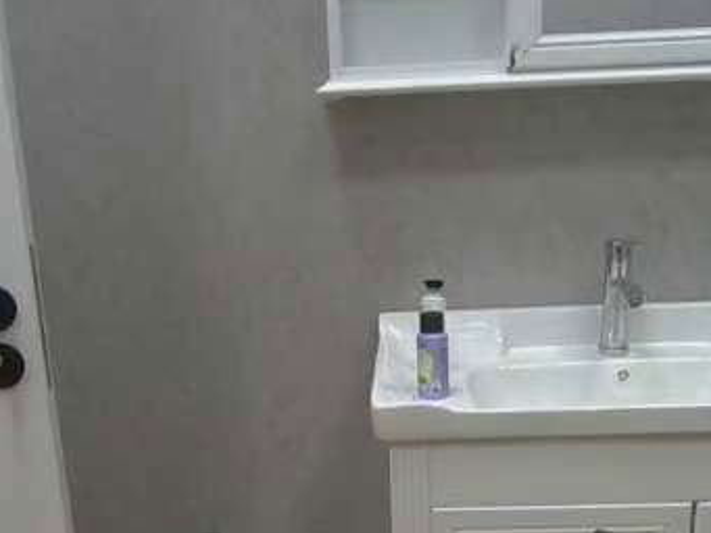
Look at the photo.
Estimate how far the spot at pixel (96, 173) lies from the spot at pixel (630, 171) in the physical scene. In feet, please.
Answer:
3.0 feet
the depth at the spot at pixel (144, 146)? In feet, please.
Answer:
4.7 feet
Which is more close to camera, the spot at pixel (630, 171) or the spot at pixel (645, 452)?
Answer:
The spot at pixel (645, 452)
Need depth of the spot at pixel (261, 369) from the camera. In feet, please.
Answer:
4.8 feet
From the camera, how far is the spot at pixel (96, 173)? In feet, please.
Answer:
4.8 feet
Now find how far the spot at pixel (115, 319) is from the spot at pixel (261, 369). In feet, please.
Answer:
0.9 feet
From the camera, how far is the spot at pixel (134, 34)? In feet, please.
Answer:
4.6 feet
